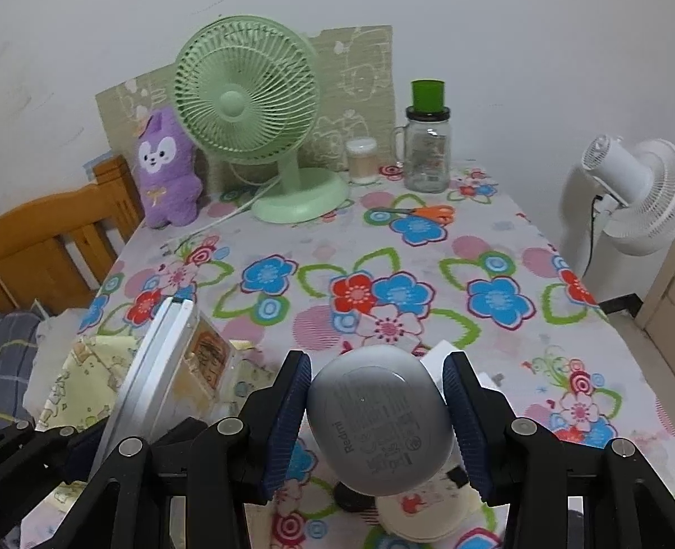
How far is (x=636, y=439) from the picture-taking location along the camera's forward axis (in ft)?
0.649

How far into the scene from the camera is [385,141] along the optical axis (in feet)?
2.114

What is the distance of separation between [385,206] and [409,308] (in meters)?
0.226

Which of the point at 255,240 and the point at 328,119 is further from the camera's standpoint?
the point at 328,119

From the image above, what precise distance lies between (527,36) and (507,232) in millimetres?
438

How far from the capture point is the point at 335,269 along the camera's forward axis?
1.446 ft

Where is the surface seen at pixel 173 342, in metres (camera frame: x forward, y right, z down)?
(0.123, -0.065, 0.026)

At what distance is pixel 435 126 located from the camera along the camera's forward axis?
48.9 cm

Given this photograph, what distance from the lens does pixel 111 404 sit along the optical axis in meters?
0.281

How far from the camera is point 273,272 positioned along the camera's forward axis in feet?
1.489

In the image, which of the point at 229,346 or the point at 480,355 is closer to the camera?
the point at 229,346

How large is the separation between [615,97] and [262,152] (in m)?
0.815

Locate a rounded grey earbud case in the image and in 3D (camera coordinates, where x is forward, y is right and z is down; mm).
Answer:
[380,428], at (99, 12, 48)

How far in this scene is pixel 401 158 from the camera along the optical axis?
66.7cm

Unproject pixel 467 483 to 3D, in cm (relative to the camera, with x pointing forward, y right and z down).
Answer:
(21.6, 9.5, 16.1)

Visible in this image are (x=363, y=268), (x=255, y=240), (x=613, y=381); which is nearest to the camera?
(x=613, y=381)

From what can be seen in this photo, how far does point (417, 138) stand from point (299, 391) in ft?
1.633

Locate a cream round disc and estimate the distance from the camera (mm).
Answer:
(425, 512), 205 mm

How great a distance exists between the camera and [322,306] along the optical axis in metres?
0.394
